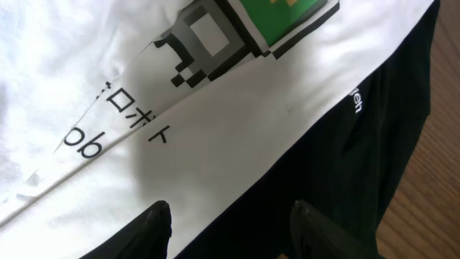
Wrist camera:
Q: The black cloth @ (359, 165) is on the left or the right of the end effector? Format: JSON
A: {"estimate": "right"}
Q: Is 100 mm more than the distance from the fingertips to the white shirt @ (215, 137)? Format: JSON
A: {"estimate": true}
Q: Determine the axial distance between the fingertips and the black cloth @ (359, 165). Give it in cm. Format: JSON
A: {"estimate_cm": 7.8}
